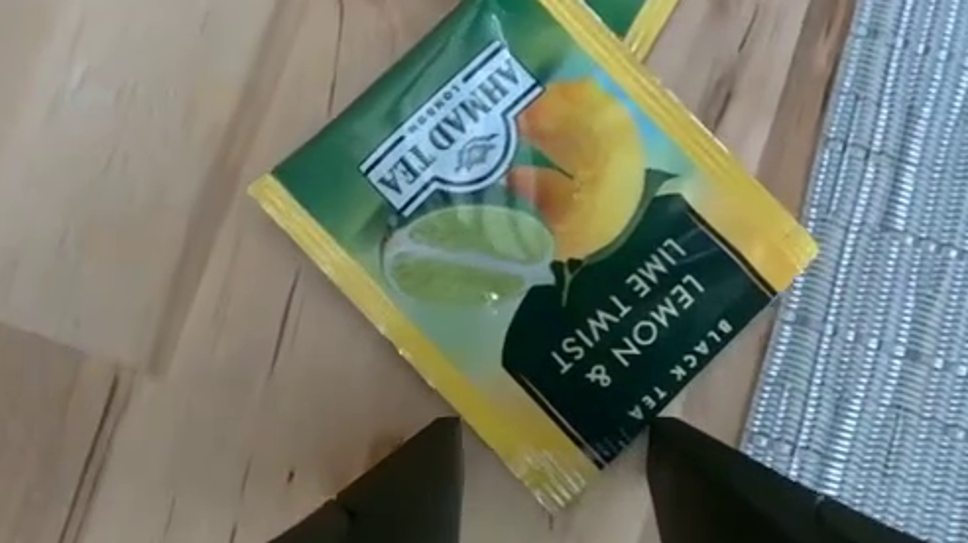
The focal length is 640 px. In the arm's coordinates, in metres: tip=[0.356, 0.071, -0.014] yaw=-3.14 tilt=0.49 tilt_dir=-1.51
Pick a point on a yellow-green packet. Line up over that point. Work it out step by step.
Yellow-green packet: at (644, 8)
Where the gripper would land: (566, 440)
Error right in the image ~ 0.013 m
Error up in the image ~ 0.072 m
Image right, in the arm's axes = (cos(yaw), sin(yaw)) = (cos(-3.14), sin(-3.14)) = (-1.000, -0.002)
Image up, in the arm's axes = (-sin(yaw), cos(yaw)) = (0.002, -1.000)
Move = error right * image right + error up * image up = 0.013 * (-1.000, -0.002) + 0.072 * (0.002, -1.000) = (-0.013, -0.072) m
Goal = tip + move = (0.356, 0.071) + (-0.013, -0.072) = (0.343, -0.001) m
Distance to move = sqrt((-0.013)**2 + (-0.072)**2) = 0.073 m
Lined up before the move (within 0.02 m)? 0.073 >= 0.02, so no
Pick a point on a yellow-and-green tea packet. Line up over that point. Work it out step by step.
Yellow-and-green tea packet: at (518, 203)
Where the gripper would land: (566, 440)
Error right in the image ~ -0.008 m
Error up in the image ~ 0.038 m
Image right, in the arm's axes = (cos(yaw), sin(yaw)) = (cos(-3.14), sin(-3.14)) = (-1.000, -0.002)
Image up, in the arm's axes = (-sin(yaw), cos(yaw)) = (0.002, -1.000)
Move = error right * image right + error up * image up = -0.008 * (-1.000, -0.002) + 0.038 * (0.002, -1.000) = (0.008, -0.038) m
Goal = tip + move = (0.356, 0.071) + (0.008, -0.038) = (0.364, 0.033) m
Distance to move = sqrt(0.008**2 + (-0.038)**2) = 0.039 m
Lined up before the move (within 0.02 m)? 0.039 >= 0.02, so no
